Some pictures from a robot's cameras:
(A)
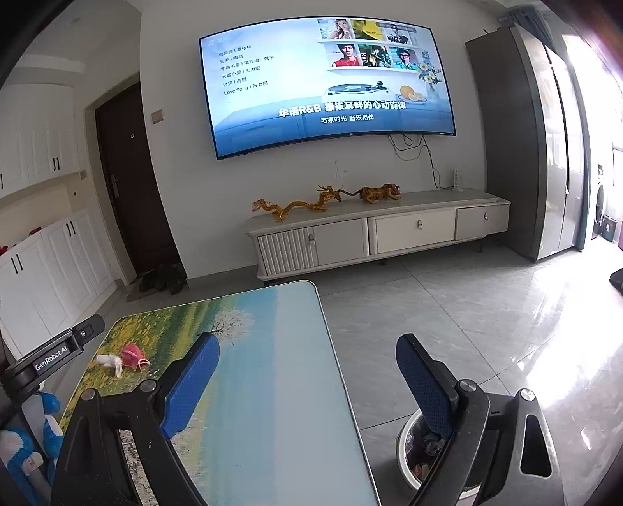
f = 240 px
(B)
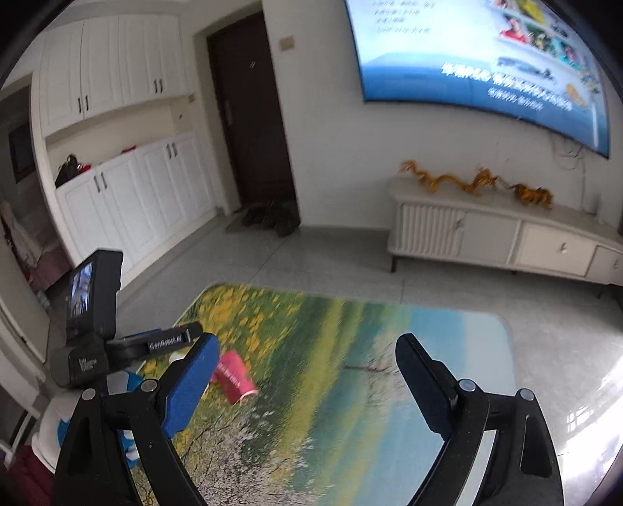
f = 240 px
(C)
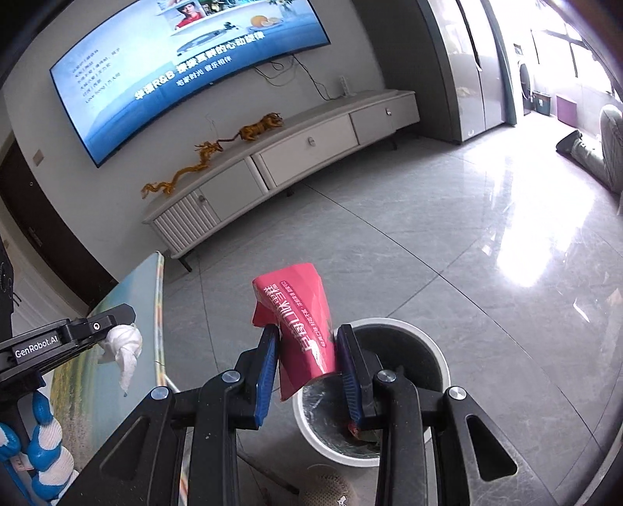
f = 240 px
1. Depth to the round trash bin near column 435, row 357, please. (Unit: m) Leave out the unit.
0.31
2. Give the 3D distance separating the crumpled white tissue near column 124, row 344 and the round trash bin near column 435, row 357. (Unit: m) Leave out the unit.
0.38
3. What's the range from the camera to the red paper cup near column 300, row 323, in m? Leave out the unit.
0.11
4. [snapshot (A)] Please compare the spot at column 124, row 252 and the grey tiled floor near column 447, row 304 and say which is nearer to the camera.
grey tiled floor near column 447, row 304
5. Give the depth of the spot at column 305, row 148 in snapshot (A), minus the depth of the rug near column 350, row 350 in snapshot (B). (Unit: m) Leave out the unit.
0.95
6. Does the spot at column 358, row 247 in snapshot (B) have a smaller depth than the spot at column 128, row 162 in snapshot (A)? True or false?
true
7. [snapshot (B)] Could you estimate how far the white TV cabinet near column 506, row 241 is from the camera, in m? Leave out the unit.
0.80
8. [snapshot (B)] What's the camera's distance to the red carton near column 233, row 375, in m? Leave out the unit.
0.27
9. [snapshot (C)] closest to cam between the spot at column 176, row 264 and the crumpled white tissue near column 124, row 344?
crumpled white tissue near column 124, row 344
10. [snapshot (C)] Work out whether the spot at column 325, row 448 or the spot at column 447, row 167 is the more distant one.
spot at column 447, row 167
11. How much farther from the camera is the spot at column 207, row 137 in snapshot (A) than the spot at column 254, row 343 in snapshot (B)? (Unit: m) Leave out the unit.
0.83
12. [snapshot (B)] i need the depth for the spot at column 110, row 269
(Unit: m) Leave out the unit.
0.15
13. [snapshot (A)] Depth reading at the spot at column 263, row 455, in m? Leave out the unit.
0.21
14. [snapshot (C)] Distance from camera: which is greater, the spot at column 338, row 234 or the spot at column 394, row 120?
spot at column 394, row 120
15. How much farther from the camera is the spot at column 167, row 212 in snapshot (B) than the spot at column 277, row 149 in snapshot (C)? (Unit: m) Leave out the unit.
0.64
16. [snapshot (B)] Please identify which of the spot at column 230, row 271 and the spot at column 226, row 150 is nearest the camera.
spot at column 230, row 271
